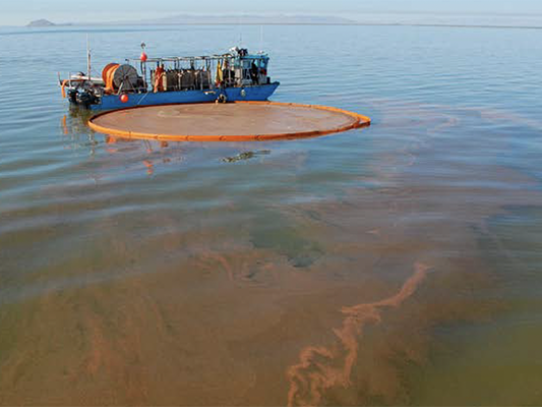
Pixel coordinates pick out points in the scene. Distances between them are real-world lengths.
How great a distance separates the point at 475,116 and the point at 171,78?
51.0 feet

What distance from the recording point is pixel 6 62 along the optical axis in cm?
5473

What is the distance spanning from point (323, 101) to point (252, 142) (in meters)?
12.3

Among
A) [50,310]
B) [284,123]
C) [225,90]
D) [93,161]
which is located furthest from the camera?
[225,90]

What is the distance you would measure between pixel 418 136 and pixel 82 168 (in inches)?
487

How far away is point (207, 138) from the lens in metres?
17.4

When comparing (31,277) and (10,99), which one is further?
(10,99)

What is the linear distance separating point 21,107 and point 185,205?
19.1m

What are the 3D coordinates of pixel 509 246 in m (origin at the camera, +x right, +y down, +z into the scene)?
(4.53, 0.82, 9.00)

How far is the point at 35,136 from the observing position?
18668 mm

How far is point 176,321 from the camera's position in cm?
673

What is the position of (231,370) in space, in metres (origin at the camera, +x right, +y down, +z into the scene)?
(-0.48, 2.02, 5.75)

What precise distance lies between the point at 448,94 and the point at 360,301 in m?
27.6

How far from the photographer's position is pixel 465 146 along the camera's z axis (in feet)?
57.0

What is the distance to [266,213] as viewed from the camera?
10689 millimetres

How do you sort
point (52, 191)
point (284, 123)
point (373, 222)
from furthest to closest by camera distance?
point (284, 123)
point (52, 191)
point (373, 222)

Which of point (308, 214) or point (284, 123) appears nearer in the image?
point (308, 214)

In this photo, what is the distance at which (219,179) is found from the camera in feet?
43.2

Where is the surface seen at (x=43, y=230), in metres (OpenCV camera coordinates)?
(-4.62, 0.55, 9.73)

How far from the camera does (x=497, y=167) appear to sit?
14.6 meters

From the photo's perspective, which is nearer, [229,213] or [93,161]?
[229,213]

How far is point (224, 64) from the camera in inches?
1039

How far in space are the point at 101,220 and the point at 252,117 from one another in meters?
12.2
